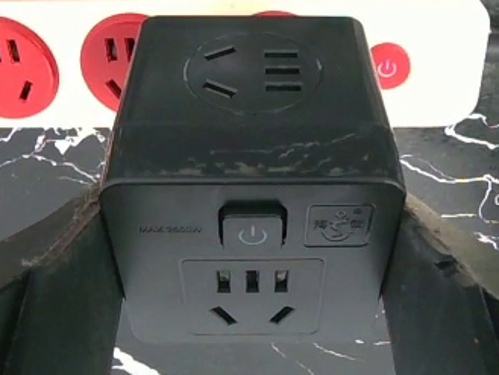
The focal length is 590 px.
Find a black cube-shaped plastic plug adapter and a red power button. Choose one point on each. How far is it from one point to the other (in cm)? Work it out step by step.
Black cube-shaped plastic plug adapter: pixel (254, 187), depth: about 11.2 cm
Red power button: pixel (392, 64), depth: about 18.7 cm
Difference in the image plane: about 5.2 cm
Depth difference = 18.7 - 11.2 = 7.5 cm
Distance = sqrt(difference in the image plane^2 + depth difference^2) = sqrt(5.2^2 + 7.5^2) = 9.1 cm
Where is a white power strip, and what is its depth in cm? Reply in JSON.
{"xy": [422, 15], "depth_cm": 17.9}
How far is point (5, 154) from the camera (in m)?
0.247
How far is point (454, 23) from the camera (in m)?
0.179
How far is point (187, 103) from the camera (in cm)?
12.7
